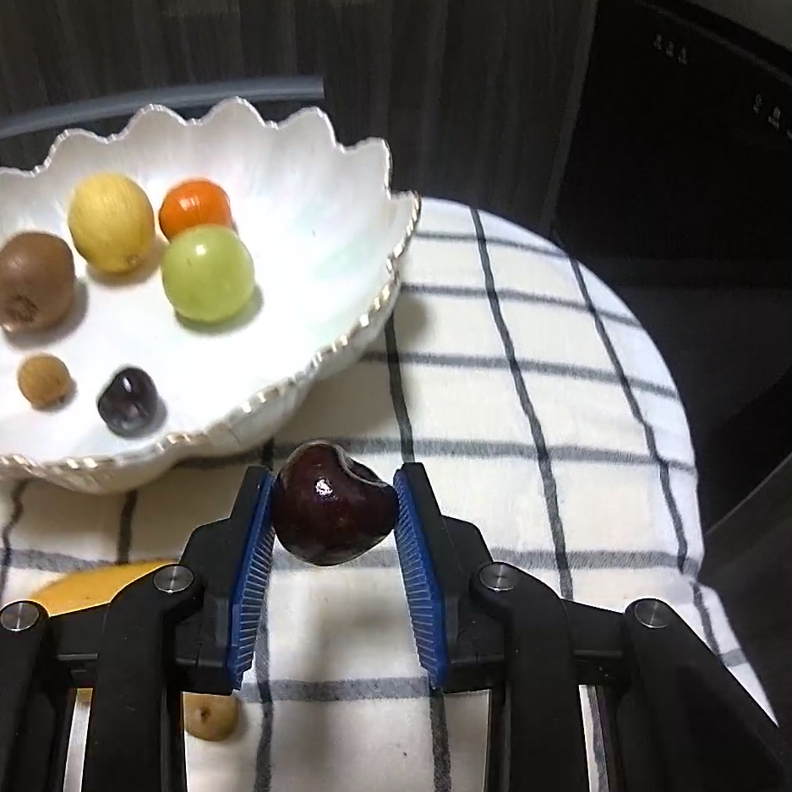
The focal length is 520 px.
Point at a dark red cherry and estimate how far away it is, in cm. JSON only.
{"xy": [331, 516], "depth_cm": 10.4}
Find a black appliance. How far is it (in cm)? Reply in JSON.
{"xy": [748, 142], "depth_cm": 35.2}
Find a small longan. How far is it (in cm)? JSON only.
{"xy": [211, 714], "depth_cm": 13.4}
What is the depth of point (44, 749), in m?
0.045
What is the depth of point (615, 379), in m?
0.249
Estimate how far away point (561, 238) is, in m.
0.827
